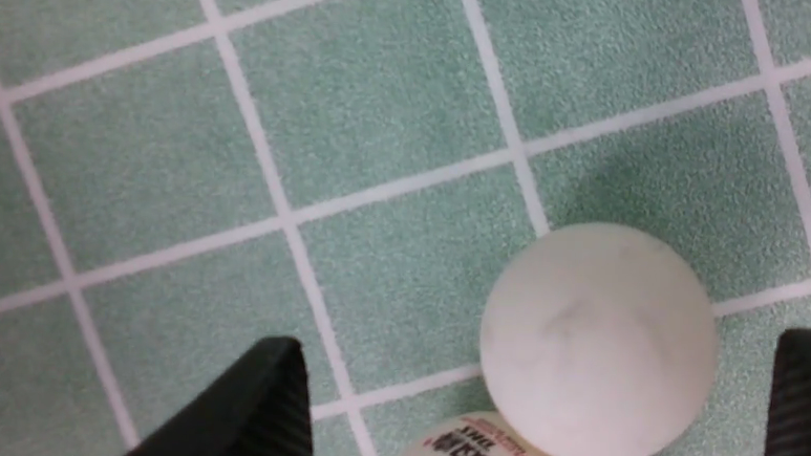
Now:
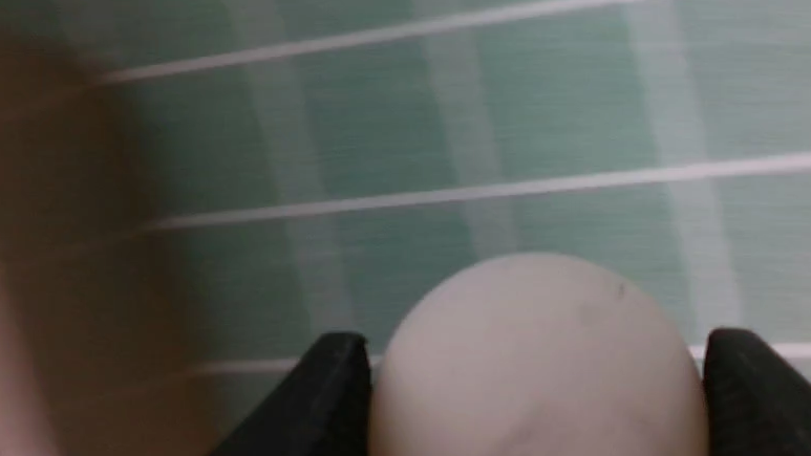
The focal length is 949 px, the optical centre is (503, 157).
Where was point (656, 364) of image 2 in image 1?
moved
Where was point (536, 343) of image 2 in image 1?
moved
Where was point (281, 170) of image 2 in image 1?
out of view
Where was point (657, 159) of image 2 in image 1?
[140, 36]
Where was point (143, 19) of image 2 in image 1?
out of view
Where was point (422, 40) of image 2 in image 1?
out of view
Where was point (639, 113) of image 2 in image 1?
out of view
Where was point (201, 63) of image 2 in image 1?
out of view
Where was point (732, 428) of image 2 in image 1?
on the gripper
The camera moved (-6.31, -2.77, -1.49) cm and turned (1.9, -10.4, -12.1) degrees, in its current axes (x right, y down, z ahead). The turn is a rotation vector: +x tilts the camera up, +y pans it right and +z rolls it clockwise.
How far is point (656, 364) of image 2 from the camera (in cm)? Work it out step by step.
Same point in image 1: it moved, so can't triangulate
Estimated depth ≈ 10.0 cm
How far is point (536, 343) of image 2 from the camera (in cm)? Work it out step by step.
Same point in image 1: it moved, so can't triangulate
Estimated depth ≈ 9.8 cm
